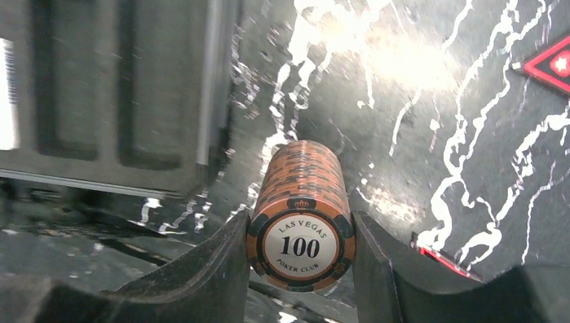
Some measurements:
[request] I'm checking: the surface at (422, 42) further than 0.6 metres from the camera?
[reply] no
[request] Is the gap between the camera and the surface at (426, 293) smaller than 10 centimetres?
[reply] yes
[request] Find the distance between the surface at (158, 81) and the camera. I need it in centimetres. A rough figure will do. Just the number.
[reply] 23
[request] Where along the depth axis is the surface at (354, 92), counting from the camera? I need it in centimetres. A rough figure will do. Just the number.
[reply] 25
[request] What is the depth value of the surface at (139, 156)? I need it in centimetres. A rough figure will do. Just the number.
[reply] 24
